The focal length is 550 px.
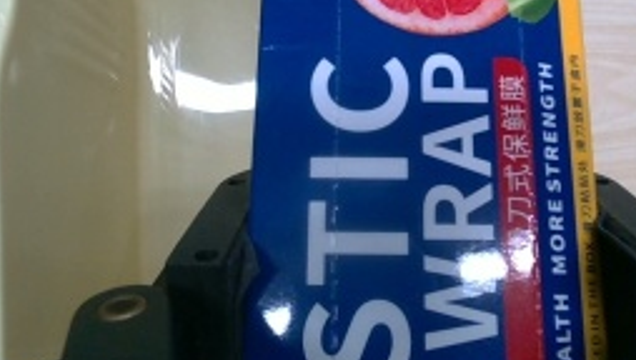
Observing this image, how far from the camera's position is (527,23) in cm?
8.8

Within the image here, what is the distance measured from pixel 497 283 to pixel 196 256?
44mm

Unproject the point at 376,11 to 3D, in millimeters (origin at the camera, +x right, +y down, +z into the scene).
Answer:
(10, -28, 89)

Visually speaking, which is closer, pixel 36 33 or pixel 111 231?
pixel 36 33

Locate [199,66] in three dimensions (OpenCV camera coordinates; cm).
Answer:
(-6.4, -6.2, 30.0)

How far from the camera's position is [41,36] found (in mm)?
179

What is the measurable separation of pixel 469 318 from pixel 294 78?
4.6 centimetres

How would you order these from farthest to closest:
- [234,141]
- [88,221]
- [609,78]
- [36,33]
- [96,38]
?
[609,78], [234,141], [96,38], [88,221], [36,33]

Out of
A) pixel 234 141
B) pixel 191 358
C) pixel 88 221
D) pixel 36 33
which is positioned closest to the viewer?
pixel 191 358

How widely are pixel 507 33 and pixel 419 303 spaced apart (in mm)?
46

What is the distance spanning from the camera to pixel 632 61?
0.34 metres

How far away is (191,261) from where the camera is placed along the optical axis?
7.3cm

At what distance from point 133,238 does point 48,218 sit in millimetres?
106

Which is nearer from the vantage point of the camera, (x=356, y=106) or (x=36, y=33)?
(x=356, y=106)

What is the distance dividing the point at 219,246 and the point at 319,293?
1.6 cm

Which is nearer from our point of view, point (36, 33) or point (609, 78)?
point (36, 33)

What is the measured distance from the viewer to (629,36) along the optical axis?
342 mm

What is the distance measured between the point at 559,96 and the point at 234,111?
23.5cm

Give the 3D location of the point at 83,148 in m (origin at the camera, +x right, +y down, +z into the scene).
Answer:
(-0.089, -0.012, 0.215)

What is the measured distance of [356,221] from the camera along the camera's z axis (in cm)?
8.2

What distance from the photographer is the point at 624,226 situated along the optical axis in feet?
0.26

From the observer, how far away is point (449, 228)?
81mm

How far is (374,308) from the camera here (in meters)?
0.08
